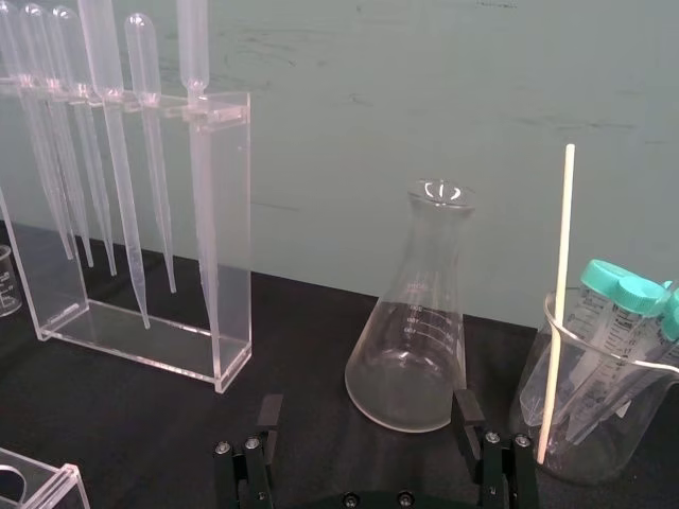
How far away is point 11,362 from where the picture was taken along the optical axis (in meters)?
0.289

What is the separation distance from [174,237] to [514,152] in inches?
23.08

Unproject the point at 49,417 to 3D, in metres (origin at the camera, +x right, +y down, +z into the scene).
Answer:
(-0.179, 0.095, 0.252)

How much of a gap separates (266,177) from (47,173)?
418 mm

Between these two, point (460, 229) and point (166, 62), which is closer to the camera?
point (460, 229)

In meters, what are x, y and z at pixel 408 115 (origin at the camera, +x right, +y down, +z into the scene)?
(0.091, -0.204, 0.582)

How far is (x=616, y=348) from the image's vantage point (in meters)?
0.219

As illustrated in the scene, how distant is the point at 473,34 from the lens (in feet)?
1.714

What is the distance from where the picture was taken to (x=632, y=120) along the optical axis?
1.708 ft

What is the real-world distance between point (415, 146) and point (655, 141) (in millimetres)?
302

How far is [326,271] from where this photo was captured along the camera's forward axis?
2.373 ft

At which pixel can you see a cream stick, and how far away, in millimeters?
[559,296], 247 millimeters

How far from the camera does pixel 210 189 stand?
0.222 meters

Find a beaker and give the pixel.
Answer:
(593, 419)

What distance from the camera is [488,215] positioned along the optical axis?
2.014 feet

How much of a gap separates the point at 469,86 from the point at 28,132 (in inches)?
19.21

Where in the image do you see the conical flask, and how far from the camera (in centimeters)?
(416, 328), 24.5 centimeters

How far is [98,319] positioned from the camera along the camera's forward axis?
32.9cm

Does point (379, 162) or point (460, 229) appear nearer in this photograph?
point (460, 229)

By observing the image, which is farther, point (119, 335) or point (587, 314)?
point (119, 335)
